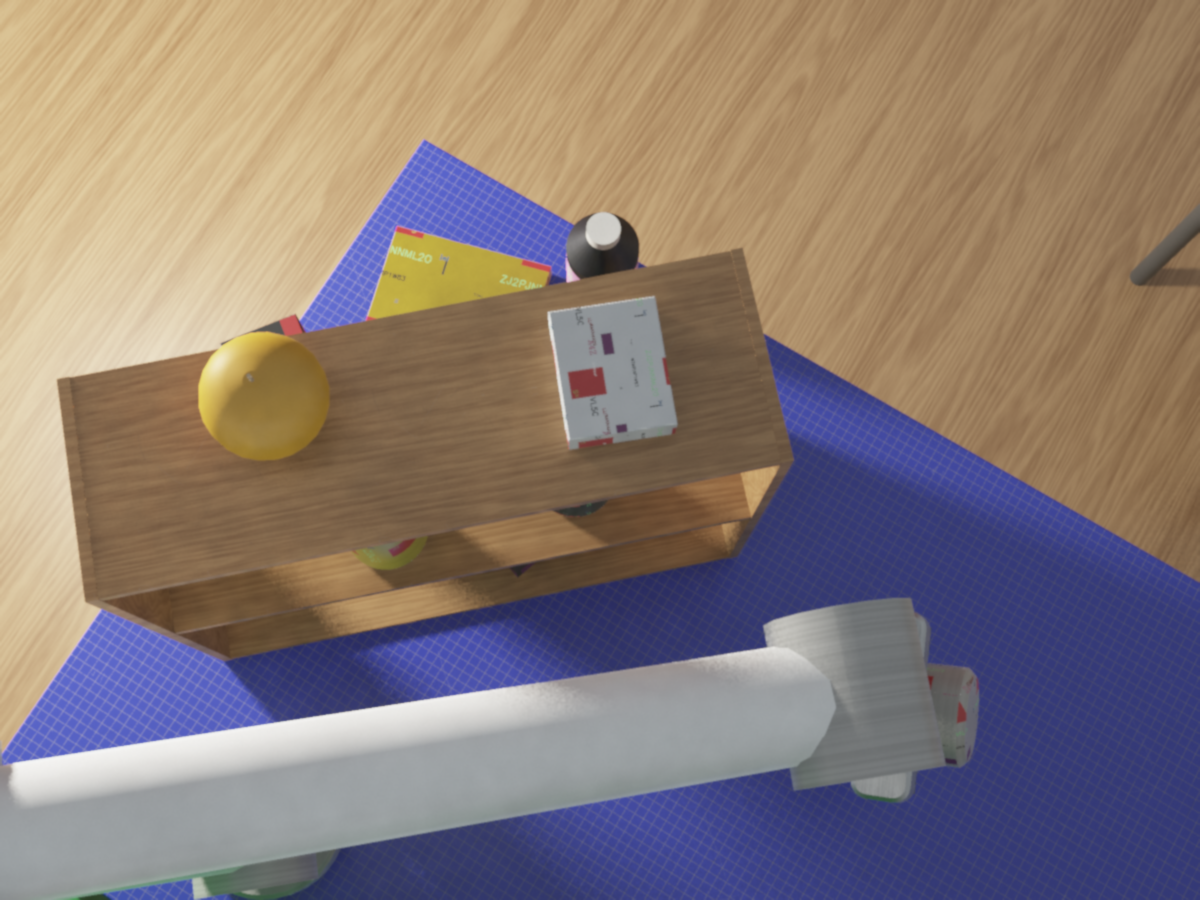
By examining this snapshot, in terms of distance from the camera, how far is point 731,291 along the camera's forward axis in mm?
1054

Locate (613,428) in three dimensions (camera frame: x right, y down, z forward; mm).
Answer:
(9, -14, 1002)

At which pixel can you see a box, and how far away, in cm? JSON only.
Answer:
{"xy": [612, 373], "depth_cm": 101.1}

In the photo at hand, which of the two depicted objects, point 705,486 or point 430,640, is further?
point 430,640

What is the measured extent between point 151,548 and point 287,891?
0.43m

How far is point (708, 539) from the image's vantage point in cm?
140.3

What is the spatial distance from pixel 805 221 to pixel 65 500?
115.9 cm

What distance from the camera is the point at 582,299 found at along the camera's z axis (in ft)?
3.45

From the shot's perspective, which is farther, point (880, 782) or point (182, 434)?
point (880, 782)

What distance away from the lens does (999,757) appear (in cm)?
136.7

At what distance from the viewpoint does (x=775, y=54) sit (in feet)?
7.71

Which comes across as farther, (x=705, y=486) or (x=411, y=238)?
(x=411, y=238)

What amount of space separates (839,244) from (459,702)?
1.50 meters

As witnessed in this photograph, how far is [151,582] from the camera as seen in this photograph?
3.289 ft

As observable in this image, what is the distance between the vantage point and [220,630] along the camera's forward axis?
1353 millimetres

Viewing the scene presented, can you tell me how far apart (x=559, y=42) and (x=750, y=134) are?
13.01 inches

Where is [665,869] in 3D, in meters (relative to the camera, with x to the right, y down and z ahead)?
(0.058, 0.371, 1.342)

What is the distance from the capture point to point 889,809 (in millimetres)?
1356
